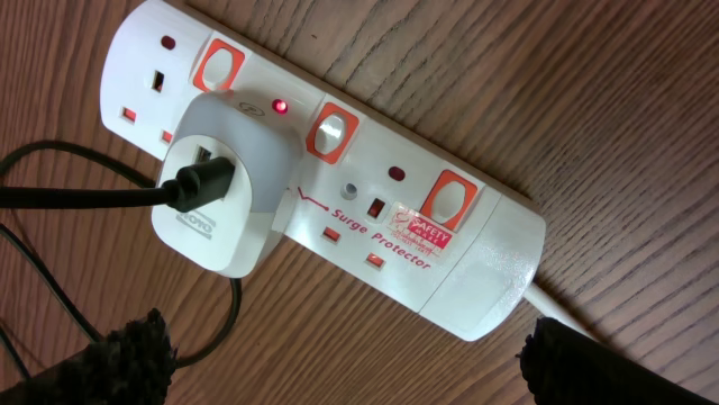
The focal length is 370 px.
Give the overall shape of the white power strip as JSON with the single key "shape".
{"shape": "long rectangle with rounded ends"}
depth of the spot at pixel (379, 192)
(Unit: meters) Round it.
Roughly 0.15 meters from the viewpoint.
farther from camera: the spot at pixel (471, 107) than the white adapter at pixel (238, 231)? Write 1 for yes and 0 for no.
1
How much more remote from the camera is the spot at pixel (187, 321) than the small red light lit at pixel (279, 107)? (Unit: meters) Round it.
Close to 0.09 meters.
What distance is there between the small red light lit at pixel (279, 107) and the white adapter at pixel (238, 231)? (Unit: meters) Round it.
Straight line: 0.05 meters.
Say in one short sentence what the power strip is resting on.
The power strip is on a brown wood-grain surface.
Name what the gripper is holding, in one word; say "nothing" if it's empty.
Nothing
